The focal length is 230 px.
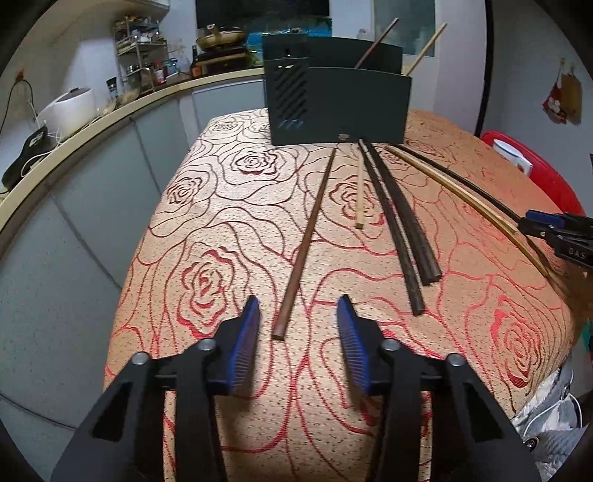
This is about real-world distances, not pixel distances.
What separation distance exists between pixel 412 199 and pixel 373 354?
17.7cm

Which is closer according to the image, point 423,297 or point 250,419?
point 250,419

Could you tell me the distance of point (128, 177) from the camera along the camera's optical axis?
1.869ft

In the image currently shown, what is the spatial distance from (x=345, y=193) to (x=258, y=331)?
150 millimetres

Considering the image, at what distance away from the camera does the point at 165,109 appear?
0.77m

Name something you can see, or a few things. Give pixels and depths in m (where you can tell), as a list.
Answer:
- rice cooker (69, 108)
- dark holder (356, 108): 0.269 m
- rose-patterned cloth (230, 237): 0.174 m
- counter (93, 122)
- reddish-brown chopstick (308, 237): 0.168 m

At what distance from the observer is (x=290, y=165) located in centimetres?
25.4

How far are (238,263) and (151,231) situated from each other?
0.10 meters

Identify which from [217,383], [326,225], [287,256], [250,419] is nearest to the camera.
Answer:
[217,383]

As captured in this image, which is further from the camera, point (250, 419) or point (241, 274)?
point (241, 274)

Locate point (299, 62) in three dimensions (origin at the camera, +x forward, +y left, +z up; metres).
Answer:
(0.217, -0.004, 0.230)

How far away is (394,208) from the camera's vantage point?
0.633ft

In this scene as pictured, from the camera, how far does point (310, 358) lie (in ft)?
0.36

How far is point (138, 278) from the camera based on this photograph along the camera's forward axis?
14.8cm

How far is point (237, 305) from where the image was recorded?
0.13 meters

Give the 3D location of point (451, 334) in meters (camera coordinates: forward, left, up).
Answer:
(0.108, -0.095, -0.054)

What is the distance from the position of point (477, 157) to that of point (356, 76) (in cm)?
27.6

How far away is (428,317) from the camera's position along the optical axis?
0.12 metres
